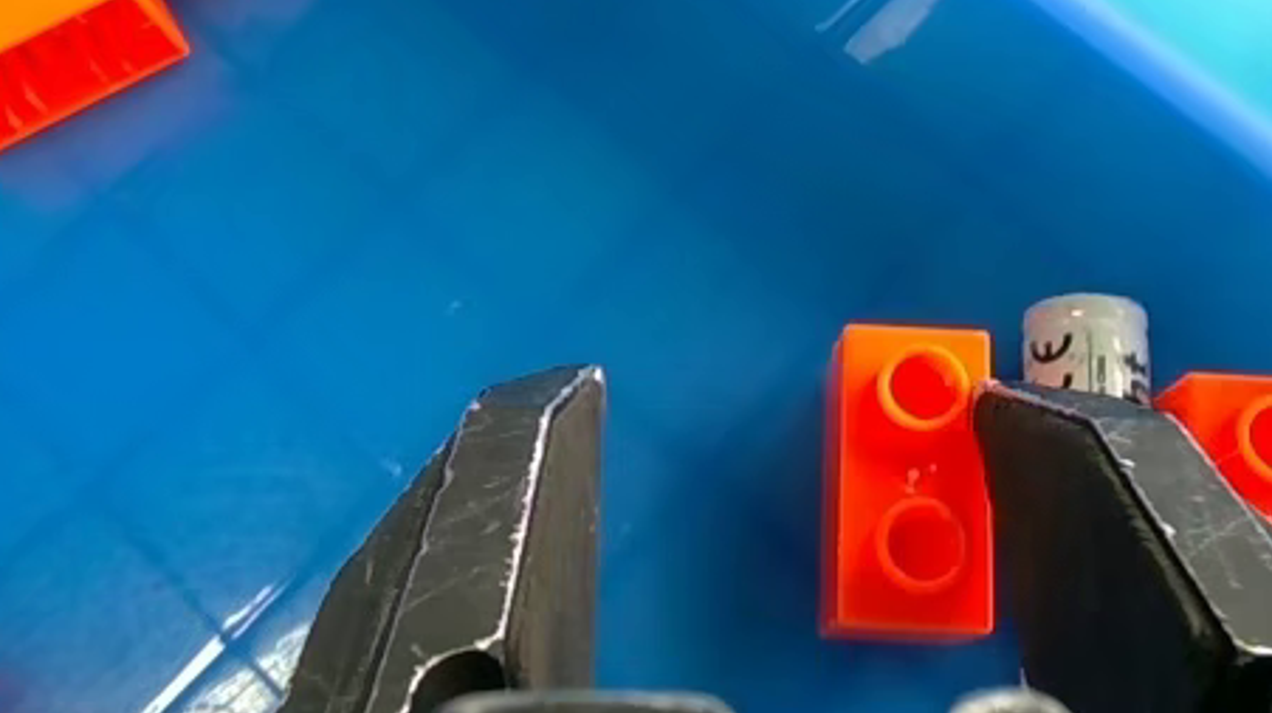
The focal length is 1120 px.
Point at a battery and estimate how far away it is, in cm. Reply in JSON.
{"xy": [1084, 339], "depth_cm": 12.3}
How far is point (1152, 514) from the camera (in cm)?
7.2
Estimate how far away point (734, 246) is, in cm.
14.1
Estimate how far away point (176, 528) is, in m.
0.130
